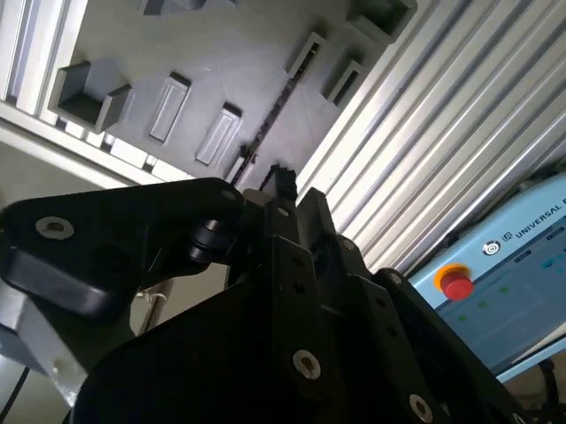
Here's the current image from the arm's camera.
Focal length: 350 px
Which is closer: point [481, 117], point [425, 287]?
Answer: point [481, 117]
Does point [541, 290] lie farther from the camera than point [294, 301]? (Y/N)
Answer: Y
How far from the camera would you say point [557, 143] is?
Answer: 32.6 centimeters
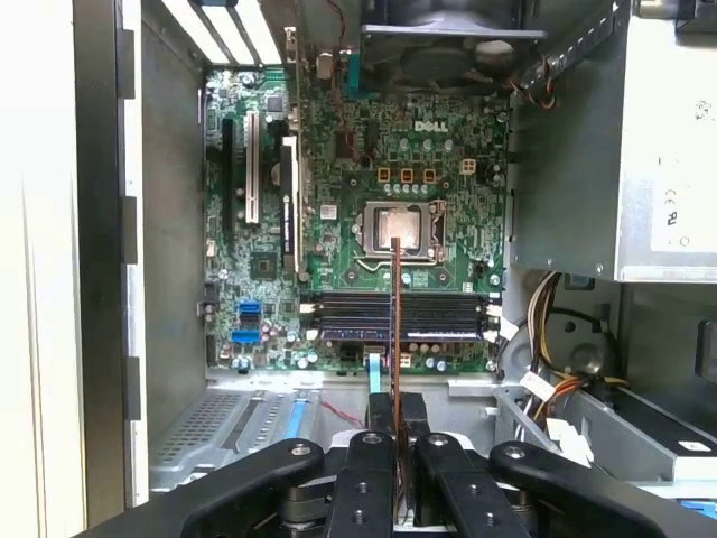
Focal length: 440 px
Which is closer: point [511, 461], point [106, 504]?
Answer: point [511, 461]
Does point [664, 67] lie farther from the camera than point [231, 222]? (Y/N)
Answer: N
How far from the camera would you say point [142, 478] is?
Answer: 21.9 centimeters
